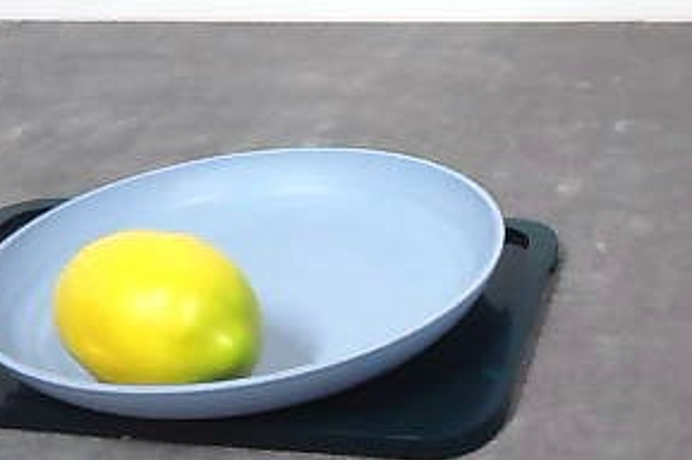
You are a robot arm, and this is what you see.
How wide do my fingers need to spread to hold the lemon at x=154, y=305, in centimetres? 6.5
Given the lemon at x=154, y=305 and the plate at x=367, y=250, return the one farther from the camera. plate
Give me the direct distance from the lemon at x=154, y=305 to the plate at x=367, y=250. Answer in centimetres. 13.0
